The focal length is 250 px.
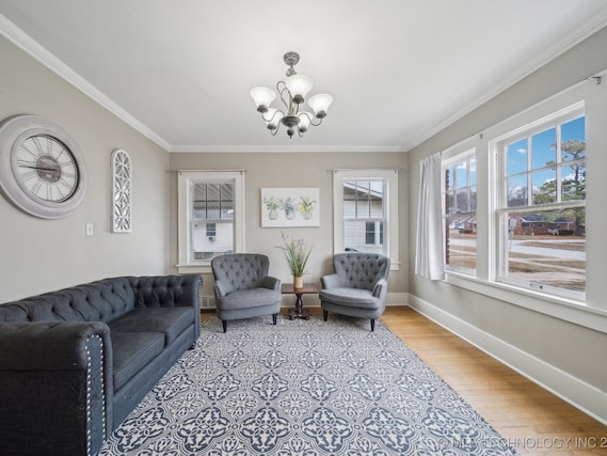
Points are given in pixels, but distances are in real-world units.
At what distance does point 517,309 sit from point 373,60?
249 cm

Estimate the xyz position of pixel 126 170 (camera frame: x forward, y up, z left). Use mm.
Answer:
(2830, 681, 2102)

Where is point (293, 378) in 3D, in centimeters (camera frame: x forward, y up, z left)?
(211, -128, 9)

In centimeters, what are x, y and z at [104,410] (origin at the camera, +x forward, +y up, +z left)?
(129, -99, 109)

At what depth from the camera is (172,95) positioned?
2.47m

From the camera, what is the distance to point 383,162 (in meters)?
4.20

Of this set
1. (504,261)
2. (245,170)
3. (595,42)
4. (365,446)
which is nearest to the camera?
(365,446)

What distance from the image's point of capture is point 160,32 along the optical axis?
168cm

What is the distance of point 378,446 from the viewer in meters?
1.49

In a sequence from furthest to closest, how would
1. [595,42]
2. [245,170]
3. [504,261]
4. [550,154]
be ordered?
1. [245,170]
2. [504,261]
3. [550,154]
4. [595,42]

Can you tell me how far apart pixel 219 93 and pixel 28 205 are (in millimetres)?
1802

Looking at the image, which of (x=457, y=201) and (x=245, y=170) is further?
(x=245, y=170)

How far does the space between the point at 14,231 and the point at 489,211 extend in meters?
4.06

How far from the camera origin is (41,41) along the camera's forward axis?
1724 mm

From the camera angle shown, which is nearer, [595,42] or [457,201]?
[595,42]

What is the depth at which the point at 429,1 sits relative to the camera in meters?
1.55

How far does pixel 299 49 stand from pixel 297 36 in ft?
0.41

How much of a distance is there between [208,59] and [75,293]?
7.06 ft

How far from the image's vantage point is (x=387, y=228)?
13.7 feet

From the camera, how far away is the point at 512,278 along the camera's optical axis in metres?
2.54

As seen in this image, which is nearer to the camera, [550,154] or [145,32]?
[145,32]

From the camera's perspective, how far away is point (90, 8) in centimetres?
147

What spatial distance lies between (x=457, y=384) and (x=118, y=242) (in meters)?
3.57
